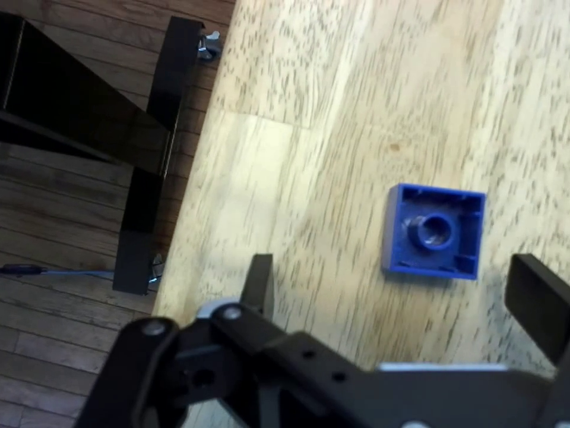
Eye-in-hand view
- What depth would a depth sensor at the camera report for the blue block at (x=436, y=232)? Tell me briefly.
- Depth: 159 mm.
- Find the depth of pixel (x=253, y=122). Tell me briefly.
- 178 mm or so.
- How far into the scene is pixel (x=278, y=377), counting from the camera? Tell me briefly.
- Around 90 mm.
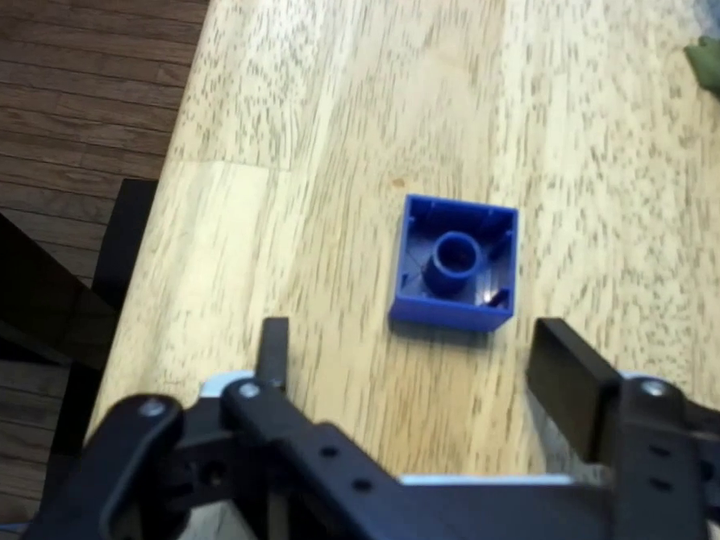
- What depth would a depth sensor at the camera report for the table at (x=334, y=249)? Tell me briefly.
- Depth: 182 mm.
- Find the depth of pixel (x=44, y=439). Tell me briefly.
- 1016 mm or so.
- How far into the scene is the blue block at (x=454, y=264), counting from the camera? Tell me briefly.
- Around 173 mm.
